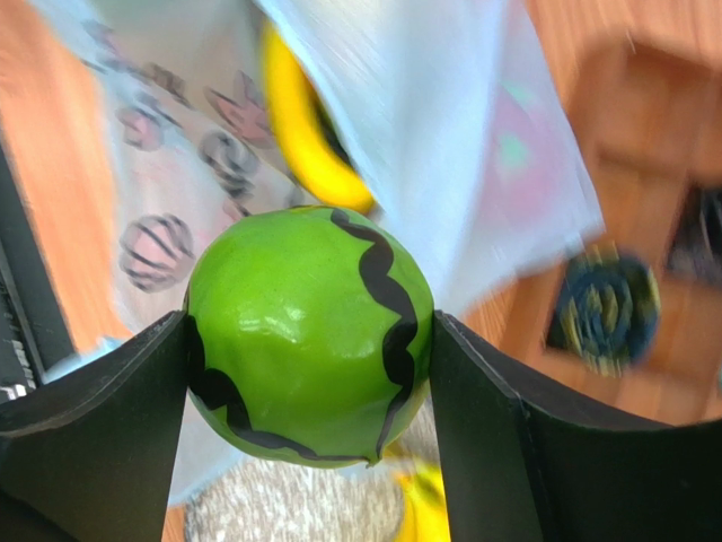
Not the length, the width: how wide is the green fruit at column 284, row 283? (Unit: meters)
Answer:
0.068 m
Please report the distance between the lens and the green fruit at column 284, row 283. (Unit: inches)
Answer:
4.9 in
